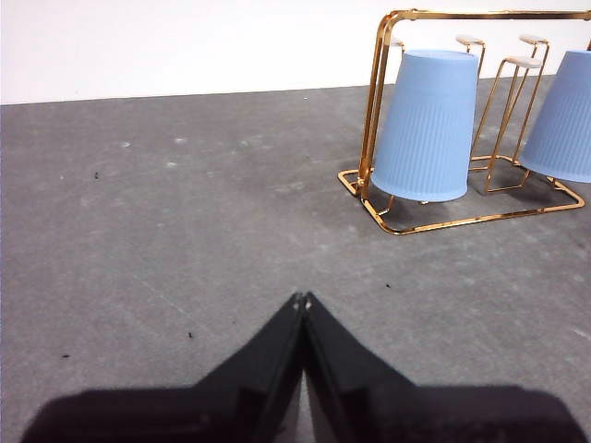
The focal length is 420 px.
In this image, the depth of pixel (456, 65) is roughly two hundred ninety-six millimetres.
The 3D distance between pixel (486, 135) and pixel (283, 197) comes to three hundred forty-six millimetres.
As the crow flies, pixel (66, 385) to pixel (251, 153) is three hundred twenty-nine millimetres.
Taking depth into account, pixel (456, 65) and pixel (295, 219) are one hundred eighty millimetres apart.
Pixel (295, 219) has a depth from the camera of three hundred eighty-six millimetres.
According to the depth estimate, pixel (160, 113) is six hundred ten millimetres from the camera.
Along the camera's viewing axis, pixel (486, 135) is five hundred ninety-seven millimetres out.
